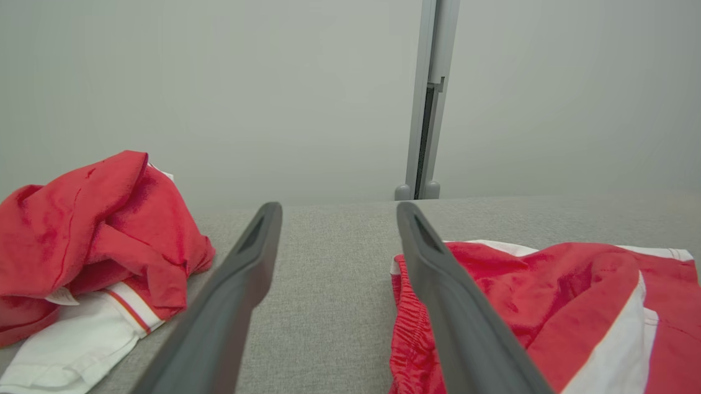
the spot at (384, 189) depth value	77.8 cm.
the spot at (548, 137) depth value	77.3 cm.
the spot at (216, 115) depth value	65.9 cm.
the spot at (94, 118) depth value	62.8 cm.
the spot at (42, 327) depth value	22.4 cm.
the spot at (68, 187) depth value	26.3 cm.
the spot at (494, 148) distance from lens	77.6 cm.
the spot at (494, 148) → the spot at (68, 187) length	81.5 cm.
